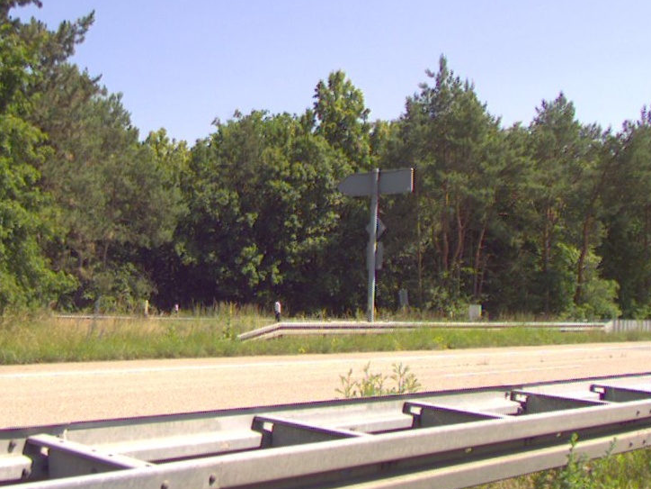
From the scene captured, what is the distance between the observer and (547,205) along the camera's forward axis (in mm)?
71829

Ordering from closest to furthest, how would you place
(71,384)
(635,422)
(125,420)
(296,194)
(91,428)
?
(635,422) → (91,428) → (125,420) → (71,384) → (296,194)

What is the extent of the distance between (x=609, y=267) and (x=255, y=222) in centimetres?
2996

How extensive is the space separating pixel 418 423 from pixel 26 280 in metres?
21.5

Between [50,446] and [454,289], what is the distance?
5215 centimetres

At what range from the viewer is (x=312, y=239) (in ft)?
191

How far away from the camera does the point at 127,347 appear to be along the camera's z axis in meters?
18.6

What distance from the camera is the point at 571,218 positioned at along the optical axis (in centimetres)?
6222

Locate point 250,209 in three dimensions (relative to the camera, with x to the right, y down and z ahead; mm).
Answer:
(-5016, -2269, 60166)

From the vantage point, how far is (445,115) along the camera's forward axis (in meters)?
59.1

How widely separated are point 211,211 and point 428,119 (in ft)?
45.9

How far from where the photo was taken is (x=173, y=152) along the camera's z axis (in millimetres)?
62892

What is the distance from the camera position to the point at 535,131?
213 ft

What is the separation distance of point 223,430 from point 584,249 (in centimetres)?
6203

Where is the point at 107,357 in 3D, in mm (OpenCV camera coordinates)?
(-4417, 2221, 17852)

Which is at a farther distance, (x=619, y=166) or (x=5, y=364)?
(x=619, y=166)

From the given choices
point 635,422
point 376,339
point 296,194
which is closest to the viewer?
point 635,422

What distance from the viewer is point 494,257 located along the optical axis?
227ft

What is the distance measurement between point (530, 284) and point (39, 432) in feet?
197

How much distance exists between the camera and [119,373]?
46.1 feet

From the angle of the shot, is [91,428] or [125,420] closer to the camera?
[91,428]

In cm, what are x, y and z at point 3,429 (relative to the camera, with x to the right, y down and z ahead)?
(-271, 151, 720)
